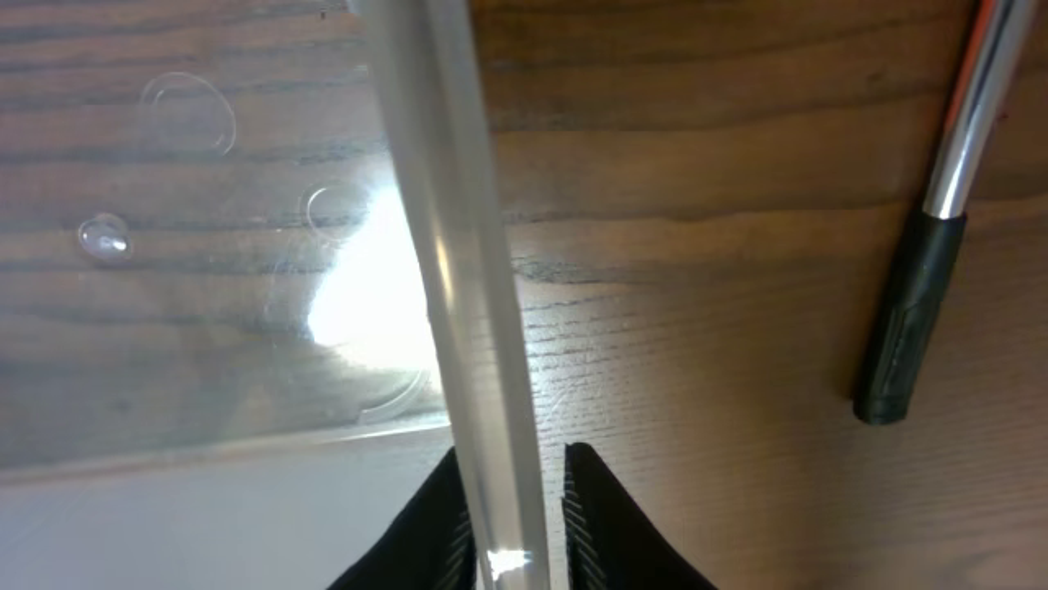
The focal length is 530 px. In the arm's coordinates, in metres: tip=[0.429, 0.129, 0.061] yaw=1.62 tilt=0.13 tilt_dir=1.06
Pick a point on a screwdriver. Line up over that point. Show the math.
Screwdriver: pixel (934, 231)
Where the gripper would land: (493, 295)
Offset right in the picture: about 0.123 m
Offset up in the picture: about 0.020 m
Picture right, in the arm's axes = (cos(yaw), sin(yaw)) = (cos(1.62), sin(1.62)) = (-0.049, 0.999)
Picture up, in the arm's axes = (-sin(yaw), cos(yaw)) = (-0.999, -0.049)
Move = offset right * picture right + offset up * picture up = 0.123 * (-0.049, 0.999) + 0.020 * (-0.999, -0.049) = (-0.026, 0.122) m
Goal = tip + move = (0.429, 0.129) + (-0.026, 0.122) = (0.403, 0.251) m
Length of the move = sqrt((-0.026)^2 + 0.122^2) = 0.125 m
Lined up before moving (within 0.02 m)? 0.125 >= 0.02, so no
